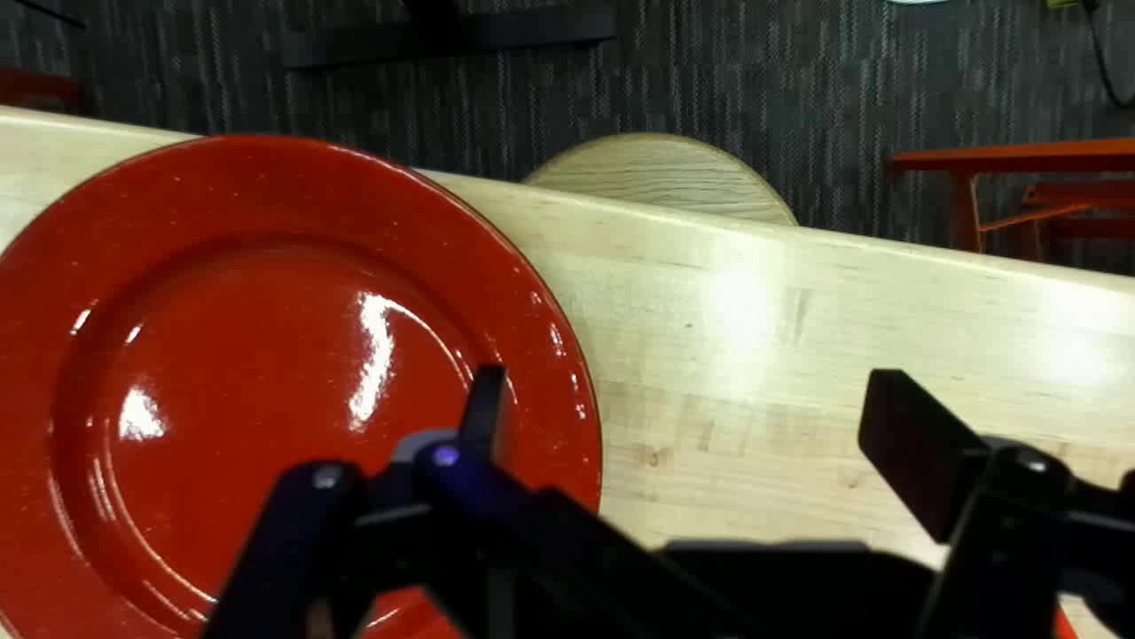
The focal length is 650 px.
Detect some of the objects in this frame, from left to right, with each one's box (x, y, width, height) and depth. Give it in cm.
- red plate: [0, 137, 600, 501], 27.1 cm
- red metal stool: [0, 67, 89, 47], 102.7 cm
- black metal stand base: [281, 0, 335, 69], 112.0 cm
- round wooden stool: [524, 133, 274, 92], 59.4 cm
- red metal stool: [890, 138, 245, 122], 120.6 cm

